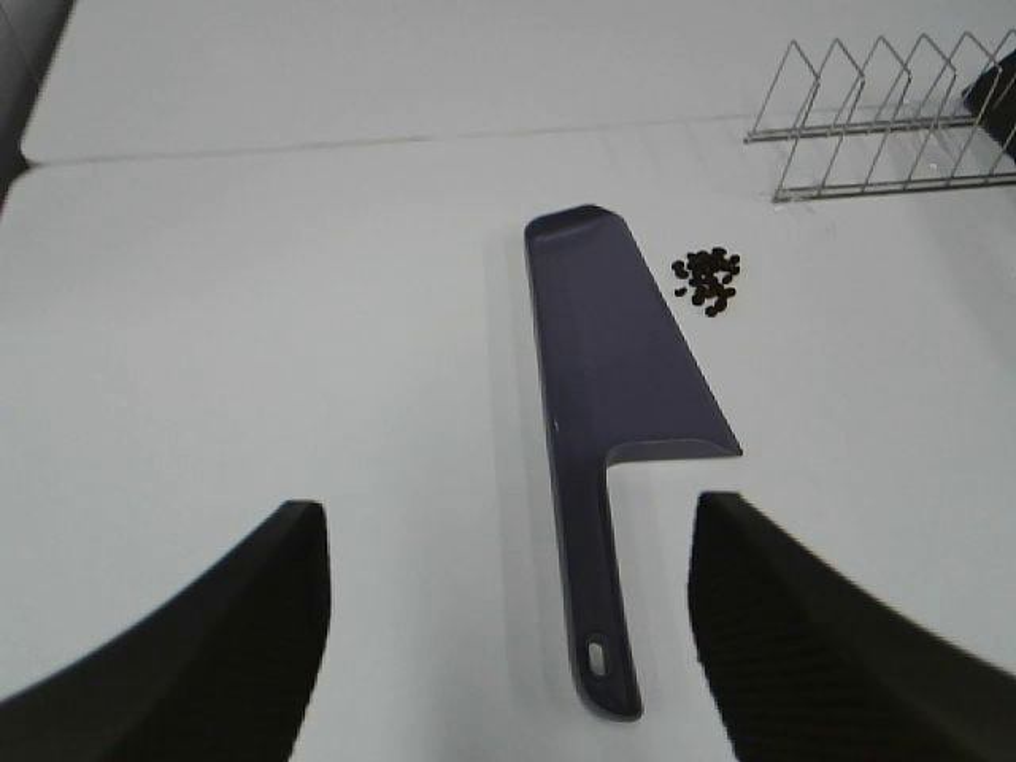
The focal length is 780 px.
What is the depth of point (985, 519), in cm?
44.4
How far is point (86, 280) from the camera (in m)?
0.527
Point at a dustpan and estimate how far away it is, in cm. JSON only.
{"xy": [621, 348], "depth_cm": 50.3}
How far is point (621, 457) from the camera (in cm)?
45.6
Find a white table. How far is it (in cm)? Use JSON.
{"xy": [240, 318], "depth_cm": 51.1}
